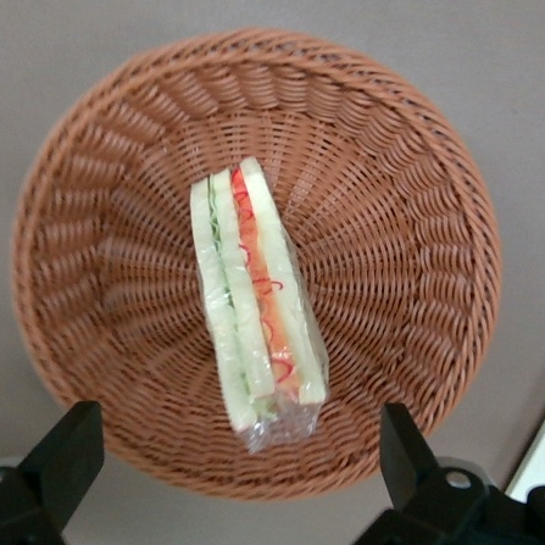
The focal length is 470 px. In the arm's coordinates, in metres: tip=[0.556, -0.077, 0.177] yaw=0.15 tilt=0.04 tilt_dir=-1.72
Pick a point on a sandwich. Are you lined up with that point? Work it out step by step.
Sandwich: at (254, 311)
Spot straight below the gripper: (255, 340)
Error right in the picture ≈ -0.001 m
Error up in the picture ≈ 0.011 m
Picture right, in the arm's axes = (cos(yaw), sin(yaw)) = (cos(0.15), sin(0.15)) = (0.989, 0.149)
Picture up, in the arm's axes = (-sin(yaw), cos(yaw)) = (-0.149, 0.989)
Move = error right × picture right + error up × picture up = -0.001 × (0.989, 0.149) + 0.011 × (-0.149, 0.989) = (-0.003, 0.011) m
Target = tip + move = (0.556, -0.077) + (-0.003, 0.011) = (0.553, -0.066) m
Length of the move = √((-0.003)² + 0.011²) = 0.011 m
Lined up (within 0.02 m)? 0.011 < 0.02, so yes
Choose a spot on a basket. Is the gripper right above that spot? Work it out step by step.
Basket: at (399, 204)
Spot straight below the gripper: (255, 340)
Error right in the picture ≈ 0.090 m
Error up in the picture ≈ 0.056 m
Picture right, in the arm's axes = (cos(yaw), sin(yaw)) = (cos(0.15), sin(0.15)) = (0.989, 0.149)
Picture up, in the arm's axes = (-sin(yaw), cos(yaw)) = (-0.149, 0.989)
Move = error right × picture right + error up × picture up = 0.090 × (0.989, 0.149) + 0.056 × (-0.149, 0.989) = (0.081, 0.069) m
Target = tip + move = (0.556, -0.077) + (0.081, 0.069) = (0.637, -0.008) m
Length of the move = √(0.081² + 0.069²) = 0.106 m
Lined up (within 0.02 m)? 0.106 ≥ 0.02, so no
